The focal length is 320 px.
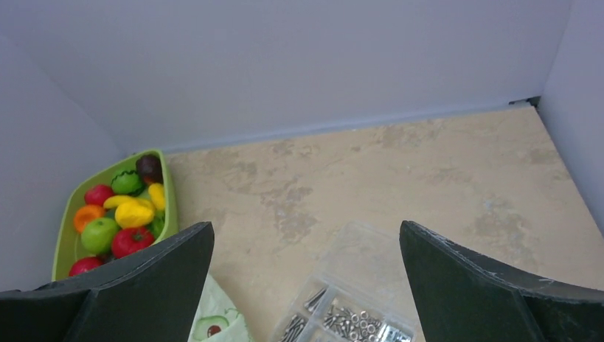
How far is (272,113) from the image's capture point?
0.85 meters

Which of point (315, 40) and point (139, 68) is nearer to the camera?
point (315, 40)

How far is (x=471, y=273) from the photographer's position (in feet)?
0.27

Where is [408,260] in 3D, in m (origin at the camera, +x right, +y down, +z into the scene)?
(0.044, 0.036, 0.129)

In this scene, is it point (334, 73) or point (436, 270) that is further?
point (334, 73)

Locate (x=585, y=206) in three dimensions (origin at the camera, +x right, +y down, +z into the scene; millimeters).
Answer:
(489, 60, 533)

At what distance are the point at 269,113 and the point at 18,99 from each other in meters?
0.60

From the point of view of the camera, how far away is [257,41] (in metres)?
0.70

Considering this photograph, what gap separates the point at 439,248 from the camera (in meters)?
0.10

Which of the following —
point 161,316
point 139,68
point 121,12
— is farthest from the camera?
point 139,68

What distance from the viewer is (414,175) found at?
26.57 inches

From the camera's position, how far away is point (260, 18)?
65.9 centimetres

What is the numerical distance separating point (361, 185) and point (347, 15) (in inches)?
13.69

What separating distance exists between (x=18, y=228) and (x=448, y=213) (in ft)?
3.13

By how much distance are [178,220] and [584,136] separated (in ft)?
2.84

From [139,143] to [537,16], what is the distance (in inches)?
41.98

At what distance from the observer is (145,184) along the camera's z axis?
2.914 feet

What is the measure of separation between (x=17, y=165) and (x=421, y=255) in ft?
3.17

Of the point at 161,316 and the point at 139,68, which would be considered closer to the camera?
the point at 161,316

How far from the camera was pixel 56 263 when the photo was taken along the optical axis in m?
0.70

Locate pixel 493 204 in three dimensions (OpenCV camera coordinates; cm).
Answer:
(35.6, 6.2, 58.2)

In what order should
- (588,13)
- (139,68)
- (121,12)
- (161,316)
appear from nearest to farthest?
1. (161,316)
2. (588,13)
3. (121,12)
4. (139,68)

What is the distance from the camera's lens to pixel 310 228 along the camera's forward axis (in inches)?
26.27
